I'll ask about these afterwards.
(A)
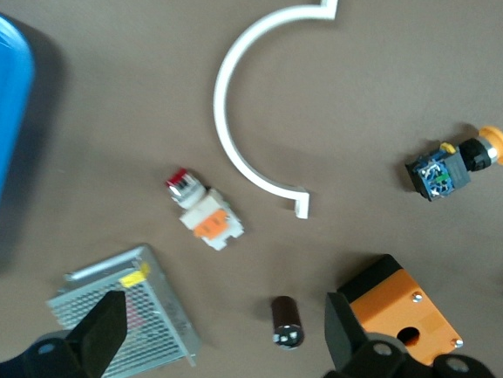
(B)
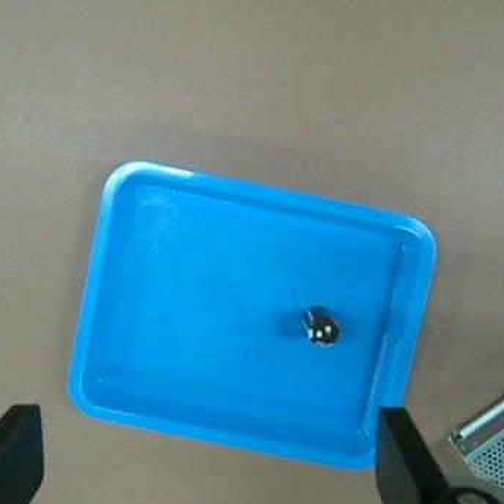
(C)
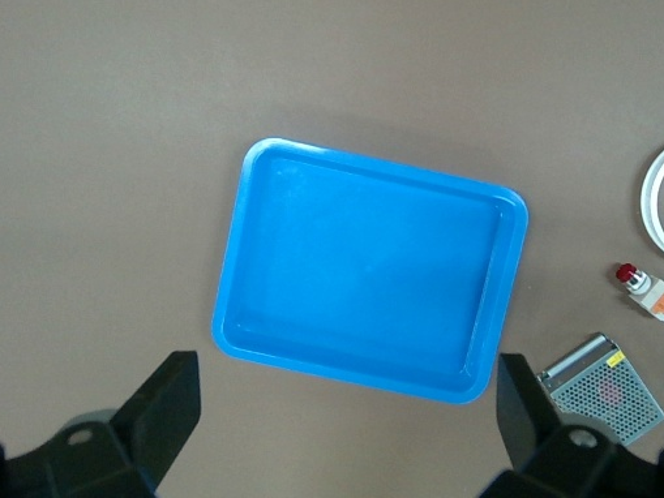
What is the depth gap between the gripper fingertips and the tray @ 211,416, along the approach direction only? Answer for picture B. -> 412 mm along the approach axis.
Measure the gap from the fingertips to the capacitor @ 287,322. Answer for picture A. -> About 179 mm straight-line.
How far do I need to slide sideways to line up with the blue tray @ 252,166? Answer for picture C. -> My estimate is 136 mm to the left.
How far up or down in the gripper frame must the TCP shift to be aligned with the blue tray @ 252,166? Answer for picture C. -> A correction of 54 mm up.
